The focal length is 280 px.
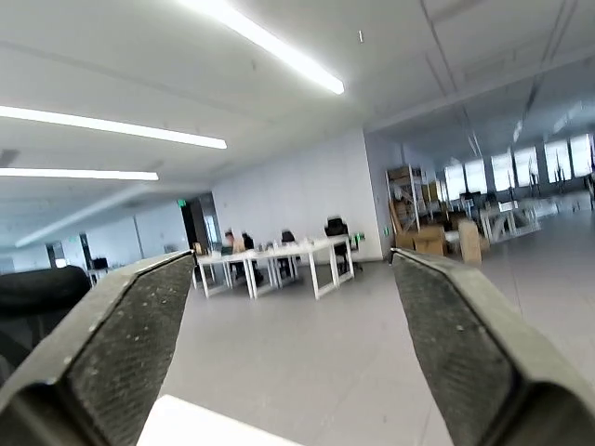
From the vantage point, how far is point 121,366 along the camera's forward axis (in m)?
0.061

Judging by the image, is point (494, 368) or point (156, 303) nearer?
point (494, 368)

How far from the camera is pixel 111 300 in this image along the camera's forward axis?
0.062m

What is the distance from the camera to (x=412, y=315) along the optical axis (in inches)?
3.30

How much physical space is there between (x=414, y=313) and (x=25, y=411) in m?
0.088

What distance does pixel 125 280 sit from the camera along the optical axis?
0.219 ft

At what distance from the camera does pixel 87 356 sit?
53 millimetres

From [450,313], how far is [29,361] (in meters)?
0.085

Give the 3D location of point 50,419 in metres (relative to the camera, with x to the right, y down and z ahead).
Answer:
(-0.043, 0.031, 0.048)

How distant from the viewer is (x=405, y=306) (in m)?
0.088

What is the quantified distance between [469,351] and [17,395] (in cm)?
8.3

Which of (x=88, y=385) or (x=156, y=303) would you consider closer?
(x=88, y=385)

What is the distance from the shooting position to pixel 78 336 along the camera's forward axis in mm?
55

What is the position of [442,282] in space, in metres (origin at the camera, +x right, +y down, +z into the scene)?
(0.035, 0.010, 0.068)

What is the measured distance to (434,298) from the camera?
0.071m

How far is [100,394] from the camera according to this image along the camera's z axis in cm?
5.6

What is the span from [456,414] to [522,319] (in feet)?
0.088

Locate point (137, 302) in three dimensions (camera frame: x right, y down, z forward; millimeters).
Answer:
(-37, 14, 67)
